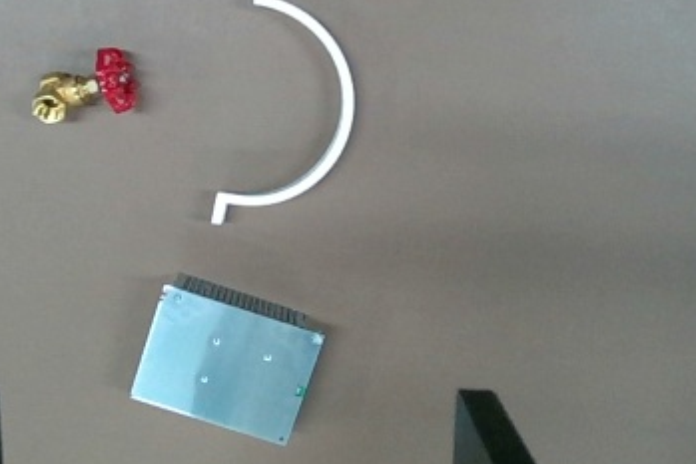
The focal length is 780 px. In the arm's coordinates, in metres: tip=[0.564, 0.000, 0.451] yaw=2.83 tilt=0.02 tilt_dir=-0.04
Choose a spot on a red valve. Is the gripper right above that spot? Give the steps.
Red valve: at (116, 76)
Going straight down, the gripper lands at: (272, 164)
Error right in the image ≈ -0.113 m
Error up in the image ≈ 0.073 m
Image right, in the arm's axes = (cos(yaw), sin(yaw)) = (cos(2.83), sin(2.83)) = (-0.952, 0.307)
Image up, in the arm's axes = (-sin(yaw), cos(yaw)) = (-0.307, -0.952)
Move = error right · image right + error up · image up = -0.113 · (-0.952, 0.307) + 0.073 · (-0.307, -0.952) = (0.085, -0.104) m
New position = tip + move = (0.564, 0.000) + (0.085, -0.104) = (0.649, -0.104) m
Distance to move = √(0.085² + (-0.104)²) = 0.134 m
Lined up (within 0.02 m)? 0.134 ≥ 0.02, so no
